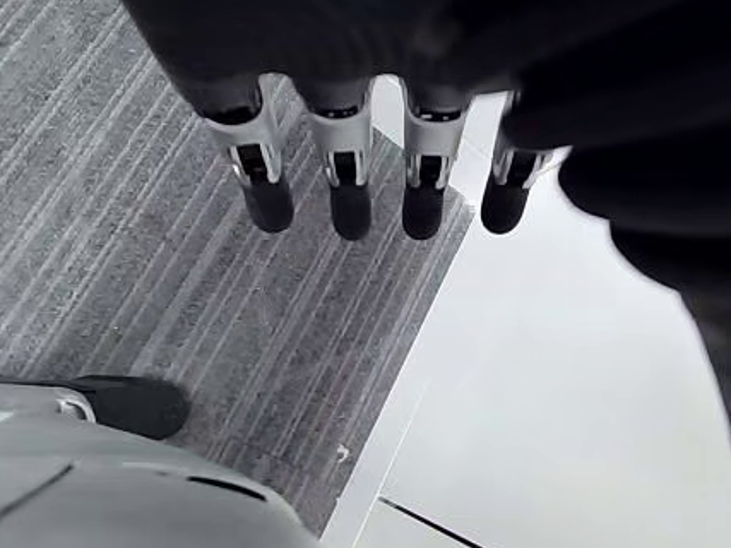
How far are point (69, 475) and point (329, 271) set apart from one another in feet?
1.740

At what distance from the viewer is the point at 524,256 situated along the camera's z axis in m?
0.568

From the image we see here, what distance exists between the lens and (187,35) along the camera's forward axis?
80 mm

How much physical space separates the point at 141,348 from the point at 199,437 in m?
0.121

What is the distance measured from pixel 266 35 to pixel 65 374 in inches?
23.68

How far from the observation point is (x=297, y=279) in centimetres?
66.6

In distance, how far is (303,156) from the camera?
685 mm

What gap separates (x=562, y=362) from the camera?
0.418 m

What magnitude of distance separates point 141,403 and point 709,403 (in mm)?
519

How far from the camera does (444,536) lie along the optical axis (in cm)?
42.8

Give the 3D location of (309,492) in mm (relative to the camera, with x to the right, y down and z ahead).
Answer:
(-69, 271, 643)

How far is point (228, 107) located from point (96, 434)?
0.561 feet

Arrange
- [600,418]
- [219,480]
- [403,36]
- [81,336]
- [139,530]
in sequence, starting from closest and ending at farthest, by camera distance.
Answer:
[403,36] → [139,530] → [219,480] → [600,418] → [81,336]

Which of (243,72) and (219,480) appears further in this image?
(219,480)

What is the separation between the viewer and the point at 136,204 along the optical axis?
619mm

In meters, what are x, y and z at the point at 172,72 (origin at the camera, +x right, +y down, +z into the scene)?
(-0.032, -0.034, 0.093)

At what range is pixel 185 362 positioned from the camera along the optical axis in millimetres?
616

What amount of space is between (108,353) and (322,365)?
0.239 metres

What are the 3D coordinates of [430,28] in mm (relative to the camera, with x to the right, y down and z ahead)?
(9, -32, 69)

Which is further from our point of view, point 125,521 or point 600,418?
point 600,418

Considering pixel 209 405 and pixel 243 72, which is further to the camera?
pixel 209 405

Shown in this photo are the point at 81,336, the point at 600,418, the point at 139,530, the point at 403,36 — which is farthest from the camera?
the point at 81,336

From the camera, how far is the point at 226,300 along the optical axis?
637mm
